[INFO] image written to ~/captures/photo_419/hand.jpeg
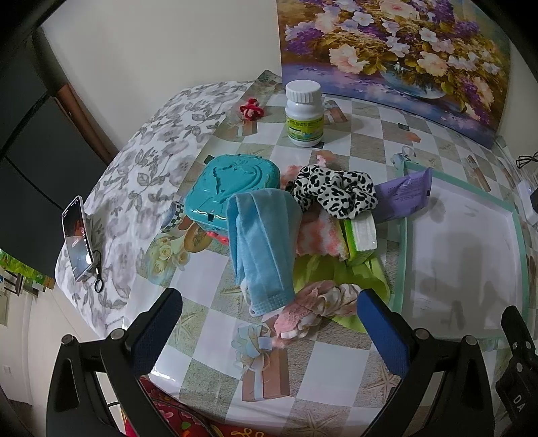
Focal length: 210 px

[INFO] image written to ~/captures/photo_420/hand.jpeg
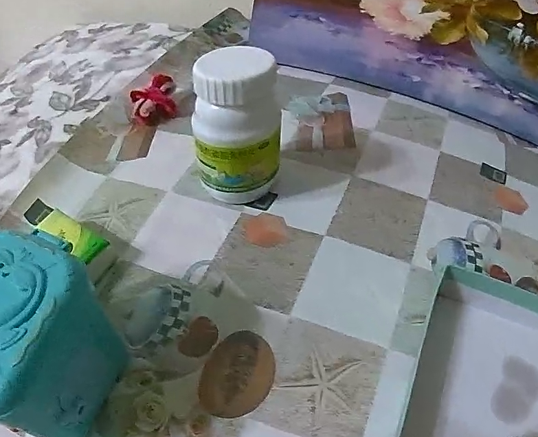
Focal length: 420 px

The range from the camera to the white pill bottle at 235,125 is 26 centimeters.
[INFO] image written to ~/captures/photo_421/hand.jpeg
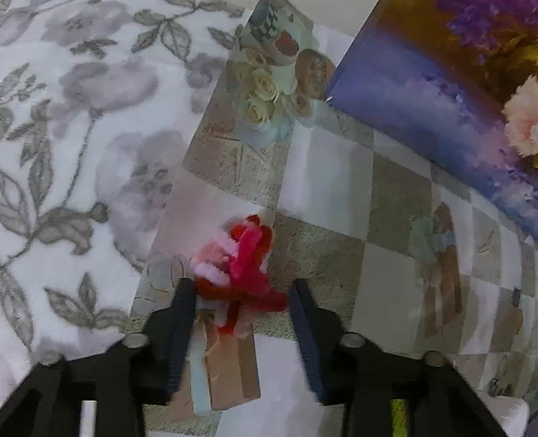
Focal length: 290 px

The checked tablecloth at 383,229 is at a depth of 18 centimeters.
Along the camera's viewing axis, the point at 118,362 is 6 centimeters out.
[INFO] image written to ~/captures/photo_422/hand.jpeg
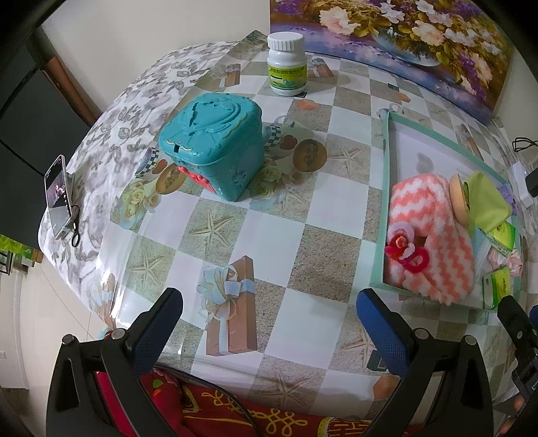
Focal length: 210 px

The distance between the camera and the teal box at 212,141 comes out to 14 centimeters.
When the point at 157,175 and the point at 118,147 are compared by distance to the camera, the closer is the point at 157,175.
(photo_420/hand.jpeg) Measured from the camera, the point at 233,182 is 29 centimeters away.
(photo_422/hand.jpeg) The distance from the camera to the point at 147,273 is 20 centimeters.
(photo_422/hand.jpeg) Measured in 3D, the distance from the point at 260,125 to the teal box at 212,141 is 5 centimeters.
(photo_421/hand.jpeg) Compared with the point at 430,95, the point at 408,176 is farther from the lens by 4 centimeters.
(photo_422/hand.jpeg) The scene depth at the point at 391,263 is 17 centimeters.
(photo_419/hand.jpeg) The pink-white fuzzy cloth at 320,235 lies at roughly 18 centimeters from the camera.
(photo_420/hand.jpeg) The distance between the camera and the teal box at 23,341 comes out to 14 centimeters.
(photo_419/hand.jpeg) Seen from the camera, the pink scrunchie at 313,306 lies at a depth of 15 centimeters.
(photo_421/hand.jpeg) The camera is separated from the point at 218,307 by 12 centimeters.
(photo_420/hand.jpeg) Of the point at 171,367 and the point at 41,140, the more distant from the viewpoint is the point at 41,140.
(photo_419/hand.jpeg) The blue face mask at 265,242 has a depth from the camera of 14 centimeters.
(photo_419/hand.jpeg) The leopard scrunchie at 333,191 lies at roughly 16 centimeters from the camera.
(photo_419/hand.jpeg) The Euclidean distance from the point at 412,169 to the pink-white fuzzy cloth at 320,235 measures 20 centimeters.
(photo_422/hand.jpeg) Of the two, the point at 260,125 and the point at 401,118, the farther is the point at 401,118.
